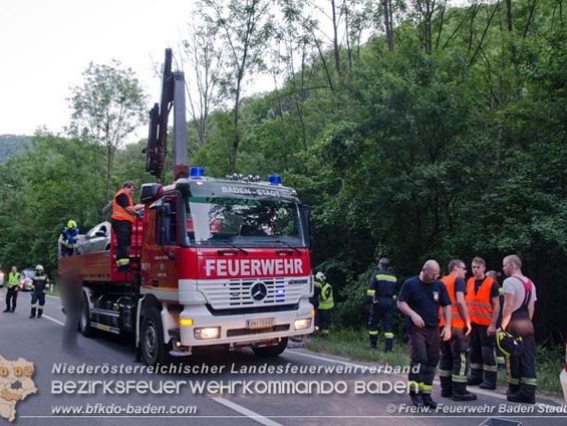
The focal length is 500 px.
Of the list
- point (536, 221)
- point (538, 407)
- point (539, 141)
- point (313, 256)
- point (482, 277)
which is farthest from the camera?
point (313, 256)

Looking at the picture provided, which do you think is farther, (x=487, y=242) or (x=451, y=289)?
(x=487, y=242)

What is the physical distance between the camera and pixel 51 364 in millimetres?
8272

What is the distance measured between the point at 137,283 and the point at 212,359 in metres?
1.82

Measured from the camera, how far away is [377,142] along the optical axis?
12410 millimetres

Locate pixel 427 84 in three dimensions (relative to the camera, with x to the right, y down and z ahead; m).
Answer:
(3.55, -3.17, 12.47)

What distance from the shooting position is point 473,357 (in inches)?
284

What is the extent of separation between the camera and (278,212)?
321 inches

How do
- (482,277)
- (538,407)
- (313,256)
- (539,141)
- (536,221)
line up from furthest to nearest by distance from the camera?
1. (313,256)
2. (539,141)
3. (536,221)
4. (482,277)
5. (538,407)

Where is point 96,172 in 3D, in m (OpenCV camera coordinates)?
(-14.78, -3.22, 39.05)

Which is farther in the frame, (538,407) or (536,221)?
(536,221)

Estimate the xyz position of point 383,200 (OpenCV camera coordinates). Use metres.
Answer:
(2.46, -0.31, 12.34)

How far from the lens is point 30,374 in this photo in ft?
24.5

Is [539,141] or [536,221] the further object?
[539,141]

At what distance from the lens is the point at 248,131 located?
911 inches

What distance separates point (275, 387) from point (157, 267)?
2.54m

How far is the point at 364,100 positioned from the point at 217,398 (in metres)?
8.78

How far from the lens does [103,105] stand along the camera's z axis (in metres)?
35.7

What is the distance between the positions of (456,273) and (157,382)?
4395 millimetres

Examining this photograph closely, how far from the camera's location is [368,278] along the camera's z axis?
13770mm

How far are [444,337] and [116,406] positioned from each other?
4000 mm

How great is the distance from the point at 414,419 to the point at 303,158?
44.6ft

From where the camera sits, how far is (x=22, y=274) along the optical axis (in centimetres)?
3463
